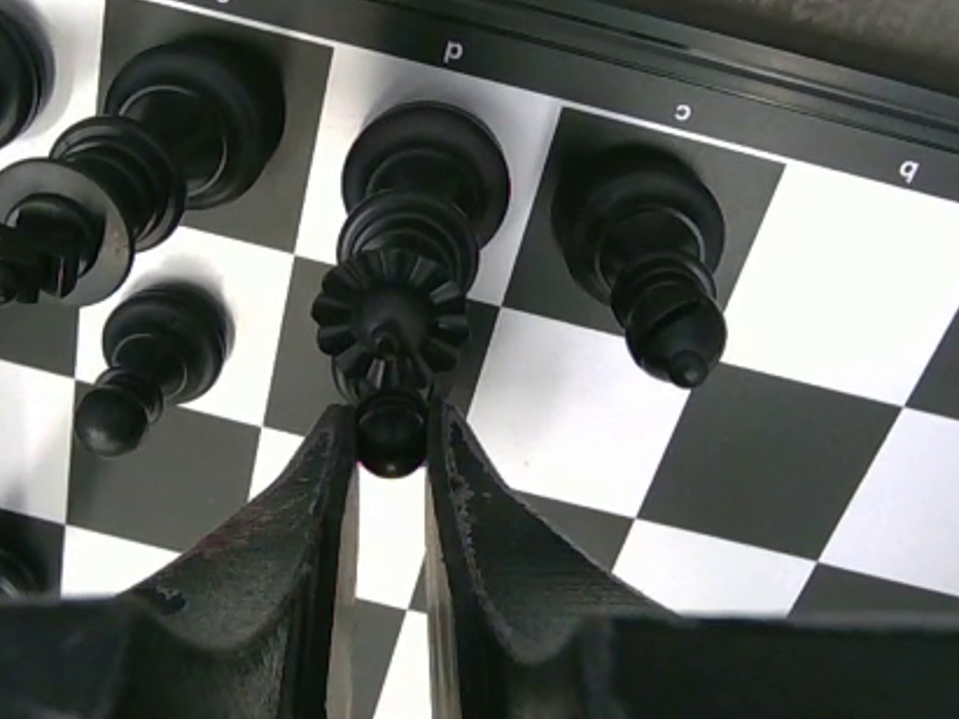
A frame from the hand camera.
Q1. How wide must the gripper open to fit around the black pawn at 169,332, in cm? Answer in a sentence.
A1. Side to side, the width of the black pawn at 169,332 is about 1.8 cm.

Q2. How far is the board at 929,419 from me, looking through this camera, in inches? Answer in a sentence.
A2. From where the picture was taken, the board at 929,419 is about 6.1 in away.

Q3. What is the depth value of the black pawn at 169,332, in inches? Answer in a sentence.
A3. Measured from the camera, the black pawn at 169,332 is 5.9 in away.

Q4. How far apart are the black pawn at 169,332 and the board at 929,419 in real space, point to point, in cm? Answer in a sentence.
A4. Taking depth into account, the black pawn at 169,332 and the board at 929,419 are 13.0 cm apart.

